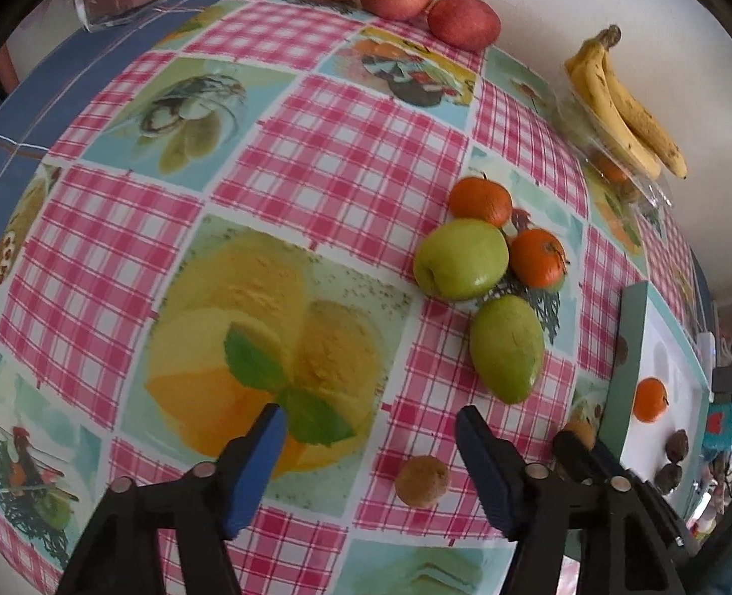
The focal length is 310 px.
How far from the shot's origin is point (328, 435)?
12.7 centimetres

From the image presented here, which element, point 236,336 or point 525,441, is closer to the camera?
point 236,336

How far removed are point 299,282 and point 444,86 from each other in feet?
0.672

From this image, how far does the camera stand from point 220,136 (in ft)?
0.493

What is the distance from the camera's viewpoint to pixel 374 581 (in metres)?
0.109

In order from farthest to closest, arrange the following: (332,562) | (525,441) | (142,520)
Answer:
(525,441), (332,562), (142,520)

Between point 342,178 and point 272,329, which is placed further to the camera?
point 342,178

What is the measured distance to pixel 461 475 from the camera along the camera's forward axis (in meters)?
0.137

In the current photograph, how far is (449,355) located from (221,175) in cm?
15.5

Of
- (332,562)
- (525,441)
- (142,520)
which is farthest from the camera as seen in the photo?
(525,441)

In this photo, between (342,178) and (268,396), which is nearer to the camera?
(268,396)

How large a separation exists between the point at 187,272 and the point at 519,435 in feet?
0.654

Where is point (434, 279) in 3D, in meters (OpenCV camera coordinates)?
(0.030, -0.008, 0.135)

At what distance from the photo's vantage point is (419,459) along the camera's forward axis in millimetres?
122

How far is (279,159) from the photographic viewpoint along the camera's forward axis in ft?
0.510

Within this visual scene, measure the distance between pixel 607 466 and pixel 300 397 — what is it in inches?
7.14

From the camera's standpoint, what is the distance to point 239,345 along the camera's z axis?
5.02 inches

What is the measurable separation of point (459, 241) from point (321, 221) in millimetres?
68

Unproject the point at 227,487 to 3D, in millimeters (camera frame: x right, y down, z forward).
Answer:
(-35, 47, 61)

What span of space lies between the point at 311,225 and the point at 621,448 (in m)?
0.241

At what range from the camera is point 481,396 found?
0.151 metres

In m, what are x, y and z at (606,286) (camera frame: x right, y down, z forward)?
(0.204, -0.014, 0.204)

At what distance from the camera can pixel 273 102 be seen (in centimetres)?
16.4
